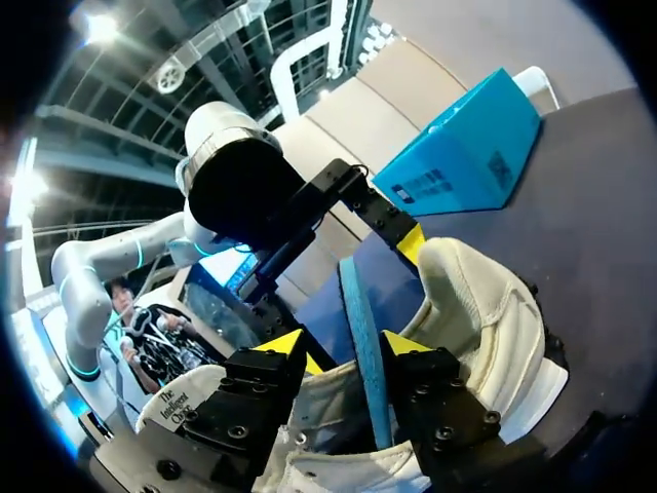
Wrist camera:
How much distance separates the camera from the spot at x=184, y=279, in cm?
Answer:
202.4 cm.
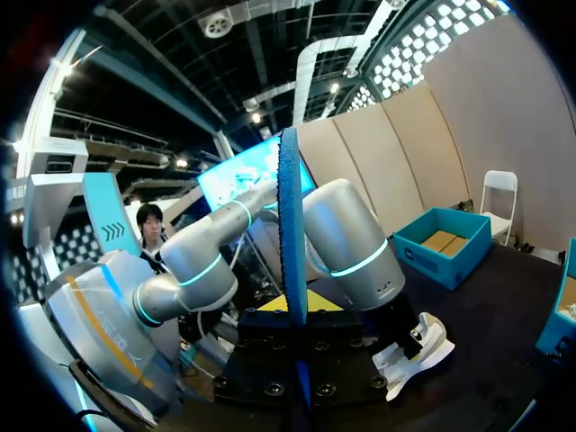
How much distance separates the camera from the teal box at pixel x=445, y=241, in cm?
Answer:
70.6 cm.
